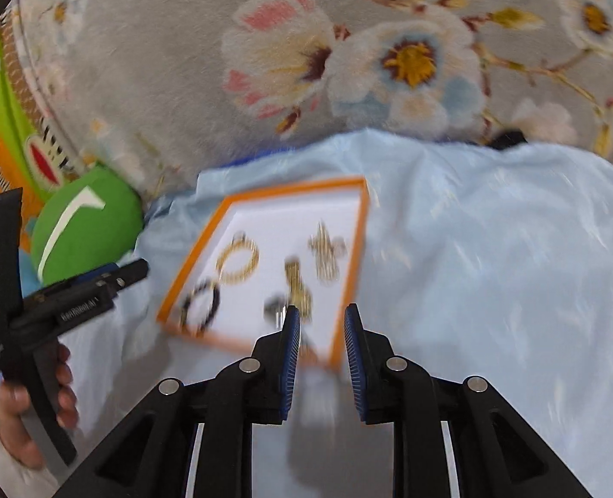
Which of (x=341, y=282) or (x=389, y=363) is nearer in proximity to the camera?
(x=389, y=363)

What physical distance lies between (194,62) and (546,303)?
0.509 m

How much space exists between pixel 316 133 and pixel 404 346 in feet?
1.052

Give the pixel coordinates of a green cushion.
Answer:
(86, 226)

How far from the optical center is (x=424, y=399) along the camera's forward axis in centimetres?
5.9

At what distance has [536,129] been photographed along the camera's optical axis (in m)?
0.256

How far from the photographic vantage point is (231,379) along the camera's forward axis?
0.071m

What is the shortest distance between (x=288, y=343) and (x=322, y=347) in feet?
0.416

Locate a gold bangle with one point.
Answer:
(255, 256)

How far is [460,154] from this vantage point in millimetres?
285

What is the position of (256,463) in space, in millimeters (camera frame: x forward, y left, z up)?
(148, 39, -158)

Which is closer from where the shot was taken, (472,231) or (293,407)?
(293,407)

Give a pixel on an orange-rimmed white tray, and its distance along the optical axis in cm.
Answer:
(296, 189), 33.2 cm

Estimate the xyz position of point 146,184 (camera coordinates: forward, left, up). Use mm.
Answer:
(519, 367, 146)

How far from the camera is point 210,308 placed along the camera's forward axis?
28.2 centimetres

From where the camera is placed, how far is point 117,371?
0.810 feet

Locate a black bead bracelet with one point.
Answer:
(214, 299)

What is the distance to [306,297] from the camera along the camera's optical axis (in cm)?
24.8

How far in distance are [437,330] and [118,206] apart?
638 mm

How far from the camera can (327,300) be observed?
0.241 m

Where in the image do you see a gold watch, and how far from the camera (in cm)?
(298, 281), 26.3 cm

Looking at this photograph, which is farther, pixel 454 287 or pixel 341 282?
pixel 341 282
